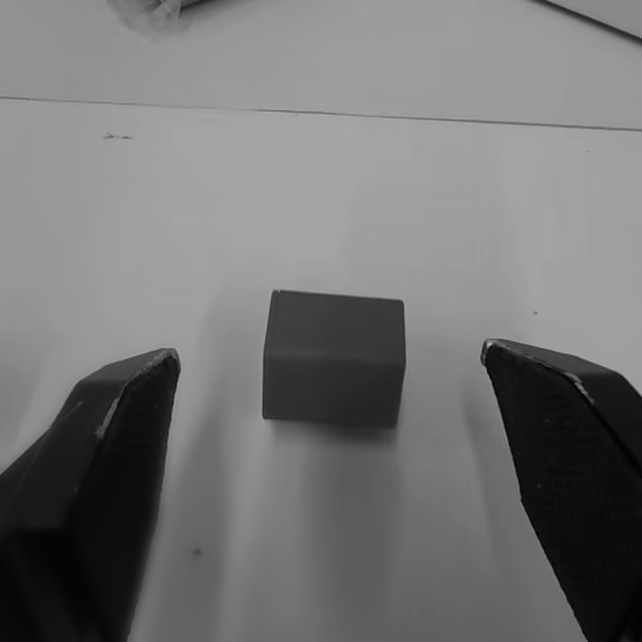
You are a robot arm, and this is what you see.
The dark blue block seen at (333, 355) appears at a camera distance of 10.7 cm.
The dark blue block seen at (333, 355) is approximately 2.8 cm in width.
